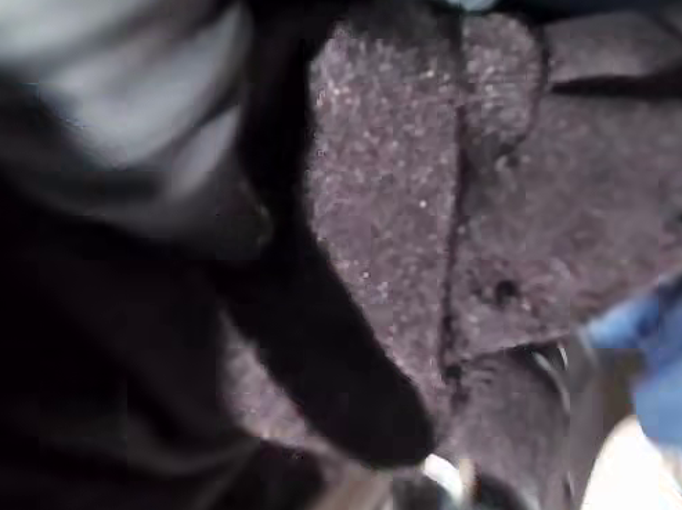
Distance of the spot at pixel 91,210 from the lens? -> approximately 6.7 cm
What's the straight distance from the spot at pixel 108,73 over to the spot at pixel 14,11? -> approximately 1.2 cm
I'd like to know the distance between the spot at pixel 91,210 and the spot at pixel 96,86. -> approximately 2.1 cm
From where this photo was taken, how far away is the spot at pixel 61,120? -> approximately 6.4 cm
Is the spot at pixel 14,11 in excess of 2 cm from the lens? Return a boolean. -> true
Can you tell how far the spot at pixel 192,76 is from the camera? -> approximately 6.1 cm
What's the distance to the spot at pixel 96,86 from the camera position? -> approximately 5.5 cm
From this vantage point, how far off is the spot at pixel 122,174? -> approximately 6.5 cm
